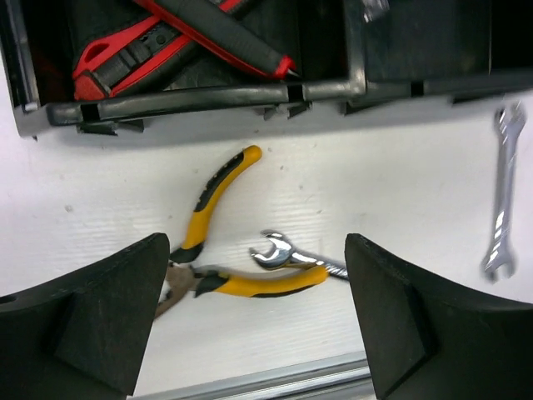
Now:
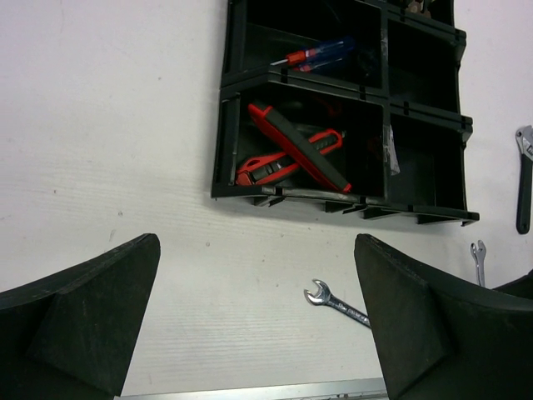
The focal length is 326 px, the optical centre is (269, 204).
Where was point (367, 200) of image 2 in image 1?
[308, 91]
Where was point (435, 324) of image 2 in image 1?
on the gripper
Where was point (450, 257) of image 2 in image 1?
[511, 154]
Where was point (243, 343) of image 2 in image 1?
[164, 337]
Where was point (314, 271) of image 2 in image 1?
[263, 217]
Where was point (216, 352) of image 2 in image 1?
hidden
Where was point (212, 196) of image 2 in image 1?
[21, 133]
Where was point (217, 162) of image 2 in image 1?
[10, 64]
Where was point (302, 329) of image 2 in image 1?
[254, 304]
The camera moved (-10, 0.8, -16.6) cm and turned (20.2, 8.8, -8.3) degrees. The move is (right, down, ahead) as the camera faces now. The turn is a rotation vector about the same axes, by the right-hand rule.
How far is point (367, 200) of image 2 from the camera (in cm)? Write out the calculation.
In image 1: (308, 91)
Lens distortion: small
Corrected for the turn = (308, 91) rotated by (-20.2, -8.8, 8.3) degrees = (264, 213)
Shift in x = 264 - 367 = -103 px
Pixels from centre = 264 - 269 = -5 px
Depth = (focal length * move right - pixels from centre * move ahead) / shift = (326 * (-10) - (-5) * (-16.6)) / (-103) = (-3260 - 83) / (-103) = -3343 / (-103) = 32.5 cm
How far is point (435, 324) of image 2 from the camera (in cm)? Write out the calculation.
In image 1: it moves with the camera, so can't triangulate
Estimated depth ~ 7.8 cm
